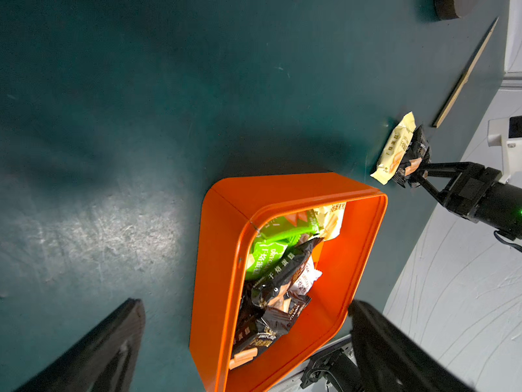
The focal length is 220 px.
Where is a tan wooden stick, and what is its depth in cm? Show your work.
Pixel: (466, 75)
Opposite edges: (435, 127), (496, 25)
Apparent span = sqrt((496 - 435)^2 + (127 - 25)^2) = 119 px
Real span: about 21.6 cm
Distance from the camera = focal length * real span / apparent span = 220 * 21.6 / 119 = 39.9 cm
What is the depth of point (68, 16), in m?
0.095
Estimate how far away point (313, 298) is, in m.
0.310
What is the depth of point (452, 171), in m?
0.329
